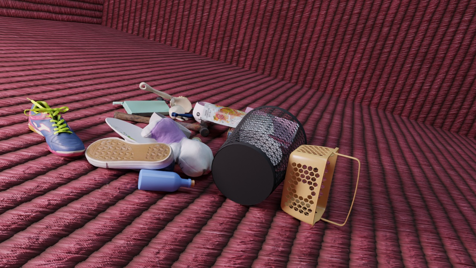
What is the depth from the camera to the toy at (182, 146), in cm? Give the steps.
Edges: (152, 121), (209, 172)
Physical span parallel to the image plane ≈ 20.8 cm
Apparent span = sqrt((209 - 152)^2 + (172 - 121)^2) = 76 px
Focal length ≈ 340 px
Distance from the camera = focal length * physical span / apparent span = 340 * 20.8 / 76 = 93.1 cm
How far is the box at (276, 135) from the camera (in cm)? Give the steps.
Edges: (238, 135), (305, 136)
Physical span parallel to the image plane ≈ 26.3 cm
Apparent span = sqrt((305 - 238)^2 + (136 - 135)^2) = 67 px
Distance from the camera = focal length * physical span / apparent span = 340 * 26.3 / 67 = 133.5 cm
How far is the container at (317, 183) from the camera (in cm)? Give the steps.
Edges: (313, 145), (313, 225)
Physical span parallel to the image plane ≈ 20.1 cm
Apparent span = 225 - 145 = 80 px
Distance from the camera = focal length * physical span / apparent span = 340 * 20.1 / 80 = 85.4 cm
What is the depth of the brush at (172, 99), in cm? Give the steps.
Edges: (139, 84), (191, 107)
Physical span parallel to the image plane ≈ 22.6 cm
Apparent span = sqrt((191 - 139)^2 + (107 - 84)^2) = 57 px
Distance from the camera = focal length * physical span / apparent span = 340 * 22.6 / 57 = 134.8 cm
